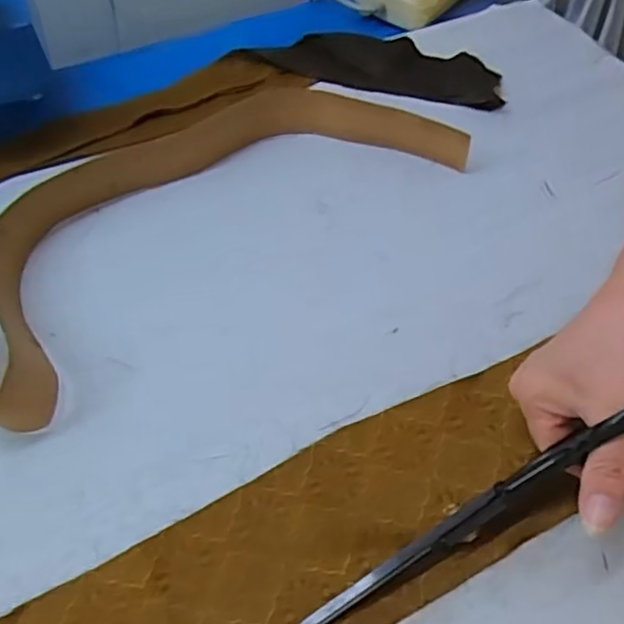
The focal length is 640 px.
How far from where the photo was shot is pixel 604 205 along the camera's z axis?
1.826 feet

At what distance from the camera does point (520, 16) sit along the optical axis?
2.492 ft

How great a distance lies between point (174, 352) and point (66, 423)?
0.283ft

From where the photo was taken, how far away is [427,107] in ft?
2.12

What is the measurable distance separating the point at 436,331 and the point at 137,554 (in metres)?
0.25

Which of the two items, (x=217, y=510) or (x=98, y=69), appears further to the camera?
(x=98, y=69)

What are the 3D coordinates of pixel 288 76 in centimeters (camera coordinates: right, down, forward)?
(-2.4, -24.2, 65.9)

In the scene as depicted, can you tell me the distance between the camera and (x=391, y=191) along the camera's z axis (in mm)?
572

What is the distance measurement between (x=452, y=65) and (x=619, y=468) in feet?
1.58

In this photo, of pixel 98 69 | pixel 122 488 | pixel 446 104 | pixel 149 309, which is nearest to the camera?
pixel 122 488

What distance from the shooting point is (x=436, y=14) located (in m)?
0.74

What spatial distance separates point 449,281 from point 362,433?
155mm

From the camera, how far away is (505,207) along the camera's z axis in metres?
0.56

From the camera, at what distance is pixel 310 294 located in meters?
0.50

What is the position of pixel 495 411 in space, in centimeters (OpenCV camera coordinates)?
(12.2, 6.6, 43.0)

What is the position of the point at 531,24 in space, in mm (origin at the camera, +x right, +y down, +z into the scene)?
(258, -337, 751)

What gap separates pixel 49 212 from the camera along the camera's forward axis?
519 mm

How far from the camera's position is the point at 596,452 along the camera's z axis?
13.23 inches

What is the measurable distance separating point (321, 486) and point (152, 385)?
5.46 inches

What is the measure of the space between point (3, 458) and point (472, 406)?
0.31 meters

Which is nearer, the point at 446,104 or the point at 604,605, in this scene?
the point at 604,605

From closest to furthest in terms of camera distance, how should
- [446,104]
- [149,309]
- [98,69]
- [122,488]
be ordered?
[122,488], [149,309], [446,104], [98,69]

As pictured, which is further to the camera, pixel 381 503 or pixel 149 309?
pixel 149 309
